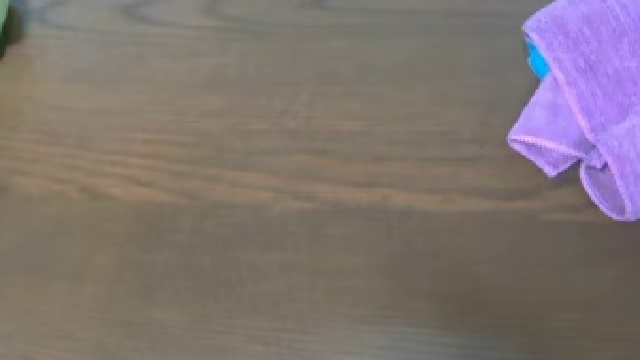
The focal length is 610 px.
How much farther off is the point at column 83, row 136 than the point at column 168, row 245, in centimetres? Roughly is fine.
Answer: About 8 centimeters further away.
Which is closer to the camera if you compare the point at column 192, row 40 and the point at column 597, row 268?
Answer: The point at column 597, row 268 is closer to the camera.
Tell me the distance between the camera and the point at column 230, row 287. I need it in centimetres. Roughly is fine.
Answer: Its depth is about 41 centimeters.
How far does the camera sit from the point at column 115, row 330, in centimetres? Roughly is fine.
Answer: Depth: 40 centimeters.
Give the 3D distance separating the point at column 575, row 187 and the point at column 230, row 287. I need it in centimetres. Roughly is fine.
Answer: 24 centimeters
Report the depth value at the point at column 575, row 187. I need it in centimetres. Roughly is fine.
Answer: Roughly 43 centimeters.
